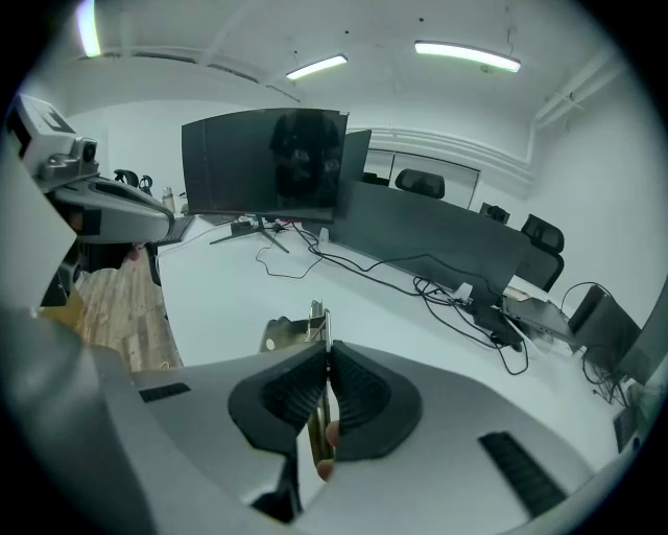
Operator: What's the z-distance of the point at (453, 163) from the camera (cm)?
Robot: approx. 237.0 cm
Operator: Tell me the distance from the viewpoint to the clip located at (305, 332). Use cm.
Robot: approx. 12.5 cm
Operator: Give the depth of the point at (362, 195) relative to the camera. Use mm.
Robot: approx. 506 mm
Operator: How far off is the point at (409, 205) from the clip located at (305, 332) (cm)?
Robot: approx. 45.9 cm
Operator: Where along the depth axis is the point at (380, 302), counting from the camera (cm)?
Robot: approx. 38.5 cm
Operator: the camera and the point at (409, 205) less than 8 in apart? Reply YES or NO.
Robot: NO
